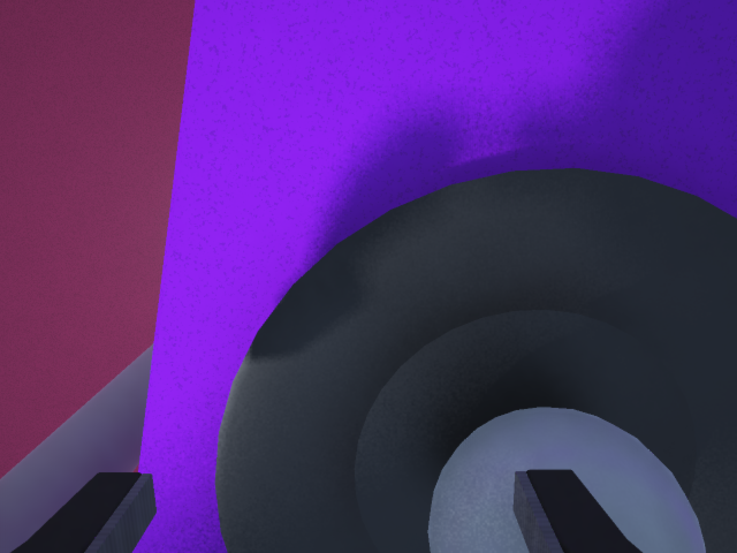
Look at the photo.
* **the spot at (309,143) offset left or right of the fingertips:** left by 0.4 inches
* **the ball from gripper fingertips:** 2.0 inches
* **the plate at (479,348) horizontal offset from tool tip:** right by 1.6 inches
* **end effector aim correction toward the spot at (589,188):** right by 2.6 inches; up by 2.4 inches
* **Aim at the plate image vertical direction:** up
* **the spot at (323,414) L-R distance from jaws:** left by 0.3 inches
